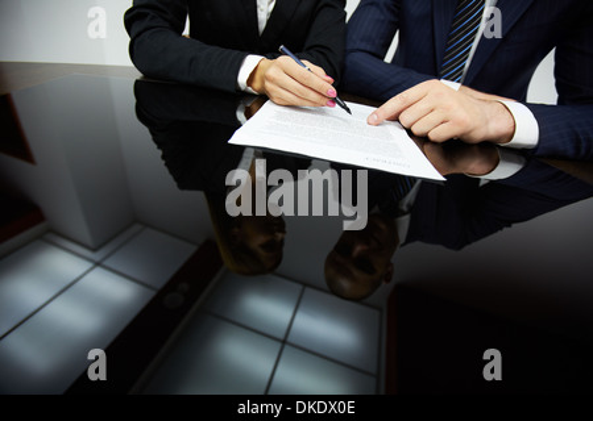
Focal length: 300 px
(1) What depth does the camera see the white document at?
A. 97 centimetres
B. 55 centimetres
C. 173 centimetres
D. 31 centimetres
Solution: D
